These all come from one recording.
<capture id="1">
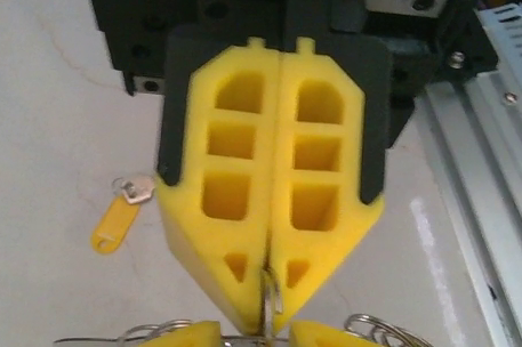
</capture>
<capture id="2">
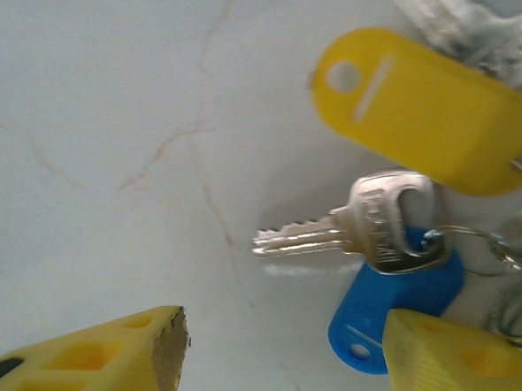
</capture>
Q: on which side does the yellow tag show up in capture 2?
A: right
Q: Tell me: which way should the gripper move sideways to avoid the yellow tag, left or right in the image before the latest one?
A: right
